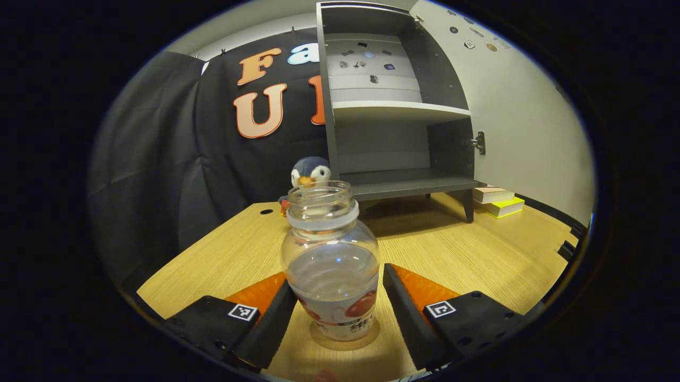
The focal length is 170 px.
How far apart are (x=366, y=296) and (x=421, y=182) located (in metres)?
0.350

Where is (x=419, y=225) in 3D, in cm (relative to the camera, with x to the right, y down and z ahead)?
(21.7, 9.9, 41.2)

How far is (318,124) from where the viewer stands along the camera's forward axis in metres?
0.705

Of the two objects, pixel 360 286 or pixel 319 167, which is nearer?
pixel 360 286

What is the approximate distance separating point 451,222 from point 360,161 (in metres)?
0.365

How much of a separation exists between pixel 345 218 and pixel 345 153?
49.2 cm

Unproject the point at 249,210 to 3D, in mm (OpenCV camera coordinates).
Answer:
(-413, 90, 708)

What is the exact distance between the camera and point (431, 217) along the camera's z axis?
0.445 m

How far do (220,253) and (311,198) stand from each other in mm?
430

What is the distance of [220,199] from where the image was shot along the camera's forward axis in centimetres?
79.9

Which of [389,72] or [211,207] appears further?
[211,207]

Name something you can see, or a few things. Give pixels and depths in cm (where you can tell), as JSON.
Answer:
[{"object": "dark grey cabinet", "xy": [393, 101]}, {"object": "small blue-and-white plush penguin", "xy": [311, 172], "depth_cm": 36.5}, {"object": "red-and-white label", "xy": [346, 311], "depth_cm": 9.6}, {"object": "light wooden table", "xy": [478, 249], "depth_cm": 25.2}]

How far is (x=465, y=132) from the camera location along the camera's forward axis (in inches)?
12.78

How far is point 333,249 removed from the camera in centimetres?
9.6

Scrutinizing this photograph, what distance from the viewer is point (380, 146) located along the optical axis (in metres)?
0.550

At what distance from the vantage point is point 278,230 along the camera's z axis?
1.583 ft

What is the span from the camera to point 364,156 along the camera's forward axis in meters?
0.561

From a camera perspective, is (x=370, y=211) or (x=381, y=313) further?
(x=370, y=211)
